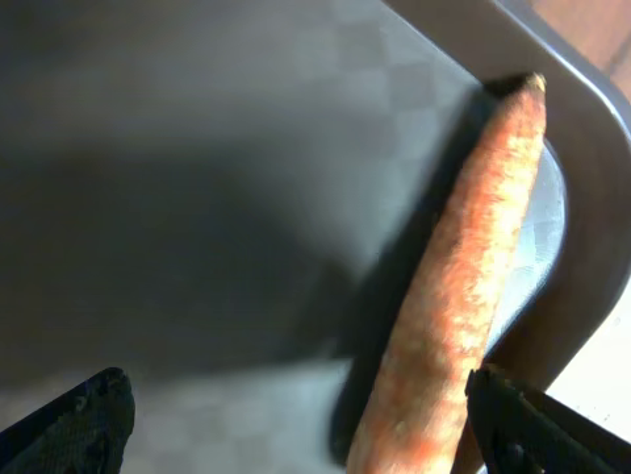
In this image, the depth of the point at <589, 42> is roughly 12.2 cm.
Seen from the camera, of the point at <13, 71> and the point at <539, 260> the further one is the point at <539, 260>.
Between the point at <199, 113> and the point at <579, 375>, the one more in the foreground is the point at <199, 113>.
The range from the camera to the point at <218, 113> is 11.5 cm.
The photo places the point at <258, 290> at a depth of 12.5 cm.
The point at <258, 290> and the point at <539, 260> sit about 8.4 cm from each other.
